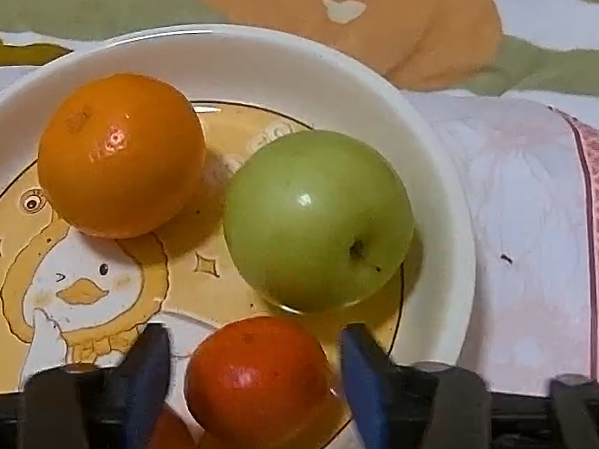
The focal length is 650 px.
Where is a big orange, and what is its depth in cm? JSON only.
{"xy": [120, 156], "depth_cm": 20.1}
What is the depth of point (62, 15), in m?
0.625
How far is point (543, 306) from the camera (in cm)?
19.8
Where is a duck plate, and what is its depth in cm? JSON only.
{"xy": [449, 217], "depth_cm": 18.7}
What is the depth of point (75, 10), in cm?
62.2
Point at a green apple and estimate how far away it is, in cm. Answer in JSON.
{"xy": [319, 221], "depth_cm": 17.3}
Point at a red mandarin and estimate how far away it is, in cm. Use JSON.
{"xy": [258, 381], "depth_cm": 15.8}
